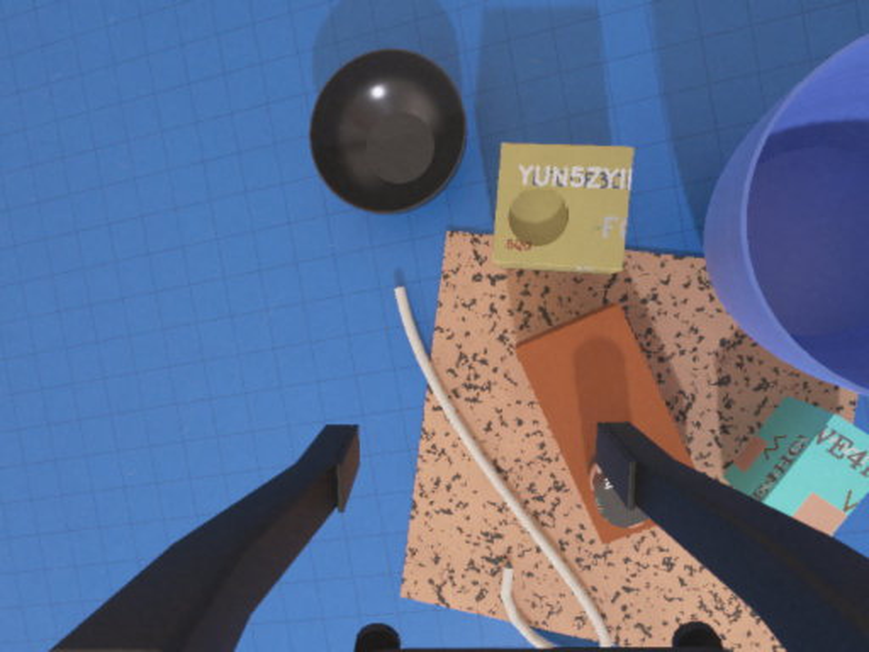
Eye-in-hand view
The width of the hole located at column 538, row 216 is 3.2 centimeters.
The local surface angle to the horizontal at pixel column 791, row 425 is 90 deg.
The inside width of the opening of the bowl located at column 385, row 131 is 9.6 centimeters.
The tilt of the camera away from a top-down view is 11 deg.
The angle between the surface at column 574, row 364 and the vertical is 90 deg.
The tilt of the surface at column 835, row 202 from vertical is 90 deg.
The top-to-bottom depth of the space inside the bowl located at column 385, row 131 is 3.6 centimeters.
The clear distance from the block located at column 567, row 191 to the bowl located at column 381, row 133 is 2.5 centimeters.
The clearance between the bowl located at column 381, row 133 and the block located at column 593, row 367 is 10.3 centimeters.
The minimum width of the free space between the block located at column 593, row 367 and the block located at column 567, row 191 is 1.7 centimeters.
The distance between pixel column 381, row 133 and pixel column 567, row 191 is 14.7 centimeters.
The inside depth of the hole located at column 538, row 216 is 0.9 centimeters.
